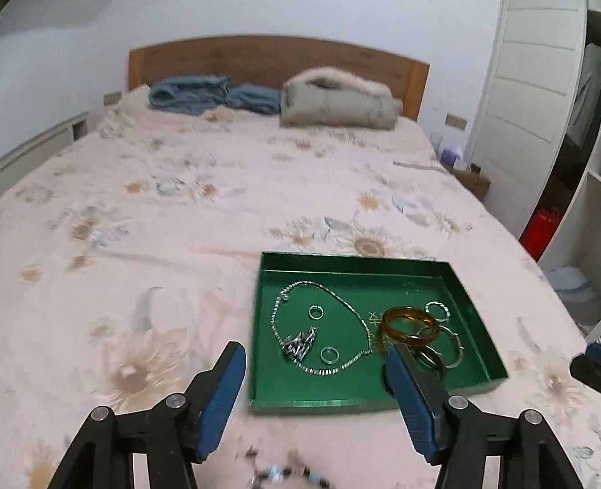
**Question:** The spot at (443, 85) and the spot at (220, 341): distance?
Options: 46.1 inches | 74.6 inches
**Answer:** 74.6 inches

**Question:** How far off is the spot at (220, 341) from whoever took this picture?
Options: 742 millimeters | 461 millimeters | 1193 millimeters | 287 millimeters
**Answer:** 287 millimeters

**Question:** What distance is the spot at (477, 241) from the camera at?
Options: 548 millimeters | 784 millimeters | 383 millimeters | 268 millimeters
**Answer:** 548 millimeters

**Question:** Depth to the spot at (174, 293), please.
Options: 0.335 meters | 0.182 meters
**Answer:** 0.335 meters

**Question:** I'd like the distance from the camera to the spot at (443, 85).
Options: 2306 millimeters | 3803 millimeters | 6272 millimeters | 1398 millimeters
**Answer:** 1398 millimeters

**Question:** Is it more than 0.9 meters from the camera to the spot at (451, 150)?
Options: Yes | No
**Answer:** Yes

